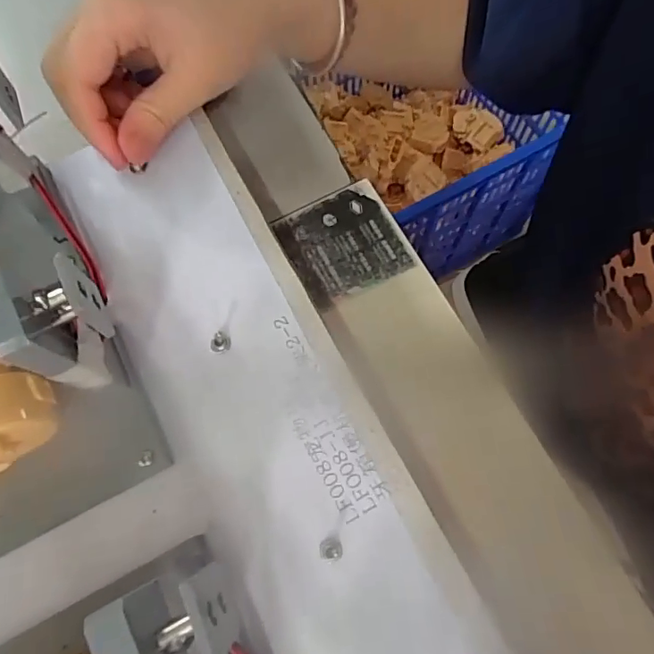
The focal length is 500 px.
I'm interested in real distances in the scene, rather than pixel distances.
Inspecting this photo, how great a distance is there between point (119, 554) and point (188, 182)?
0.557ft

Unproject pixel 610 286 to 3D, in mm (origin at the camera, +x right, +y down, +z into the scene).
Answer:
(160, -23, 281)

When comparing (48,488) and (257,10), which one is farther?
(257,10)

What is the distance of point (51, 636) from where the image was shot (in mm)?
186

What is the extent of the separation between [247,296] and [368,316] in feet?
0.311

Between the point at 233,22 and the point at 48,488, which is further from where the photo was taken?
the point at 233,22

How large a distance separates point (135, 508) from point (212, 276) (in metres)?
0.105

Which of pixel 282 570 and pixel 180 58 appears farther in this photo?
pixel 180 58

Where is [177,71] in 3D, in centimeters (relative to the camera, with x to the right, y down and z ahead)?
(-7.2, -12.3, 23.9)

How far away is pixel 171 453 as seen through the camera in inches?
8.27

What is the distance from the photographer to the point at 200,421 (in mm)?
214

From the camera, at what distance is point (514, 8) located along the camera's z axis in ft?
1.040

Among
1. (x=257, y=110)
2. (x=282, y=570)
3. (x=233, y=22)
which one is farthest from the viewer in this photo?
(x=257, y=110)

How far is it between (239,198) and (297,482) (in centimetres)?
13.7

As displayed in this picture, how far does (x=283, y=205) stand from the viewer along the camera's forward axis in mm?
324

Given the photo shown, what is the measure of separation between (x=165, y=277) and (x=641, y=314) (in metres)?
0.243

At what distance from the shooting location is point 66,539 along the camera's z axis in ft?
0.656

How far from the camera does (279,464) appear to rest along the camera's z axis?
0.680 feet

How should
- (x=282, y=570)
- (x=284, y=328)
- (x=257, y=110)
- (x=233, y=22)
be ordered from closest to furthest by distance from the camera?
(x=282, y=570), (x=284, y=328), (x=233, y=22), (x=257, y=110)

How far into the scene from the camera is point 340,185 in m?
0.330

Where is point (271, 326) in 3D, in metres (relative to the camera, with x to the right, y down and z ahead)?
(-0.025, 0.000, 0.226)

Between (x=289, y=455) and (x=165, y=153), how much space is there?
0.532 feet

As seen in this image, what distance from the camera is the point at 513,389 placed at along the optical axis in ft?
1.095
